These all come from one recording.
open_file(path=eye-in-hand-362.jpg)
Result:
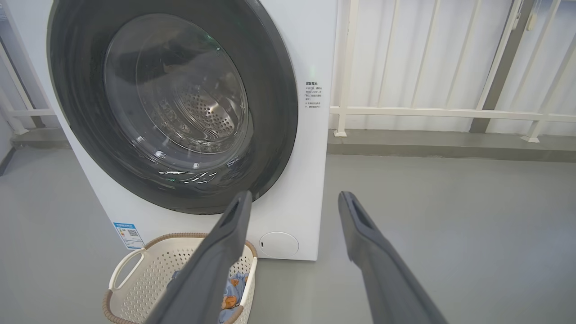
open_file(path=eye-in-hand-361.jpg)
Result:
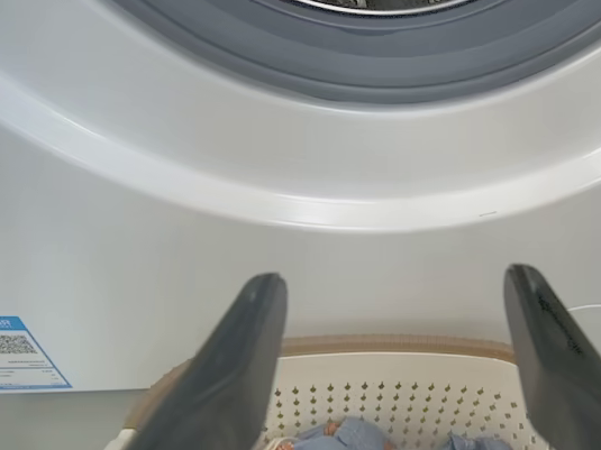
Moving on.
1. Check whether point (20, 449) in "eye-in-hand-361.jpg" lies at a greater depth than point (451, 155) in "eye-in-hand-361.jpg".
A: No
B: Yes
B: Yes
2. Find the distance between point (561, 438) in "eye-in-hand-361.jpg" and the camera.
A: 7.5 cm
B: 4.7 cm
A: 7.5 cm
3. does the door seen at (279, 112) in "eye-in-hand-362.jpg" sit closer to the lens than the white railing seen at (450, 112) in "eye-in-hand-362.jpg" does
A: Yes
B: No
A: Yes
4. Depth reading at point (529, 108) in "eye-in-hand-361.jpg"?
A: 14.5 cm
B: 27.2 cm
B: 27.2 cm
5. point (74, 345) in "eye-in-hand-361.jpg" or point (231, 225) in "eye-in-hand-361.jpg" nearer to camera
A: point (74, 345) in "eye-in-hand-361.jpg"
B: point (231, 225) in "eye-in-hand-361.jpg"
B: point (231, 225) in "eye-in-hand-361.jpg"
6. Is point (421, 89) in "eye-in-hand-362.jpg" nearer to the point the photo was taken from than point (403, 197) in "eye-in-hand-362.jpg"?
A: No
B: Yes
A: No
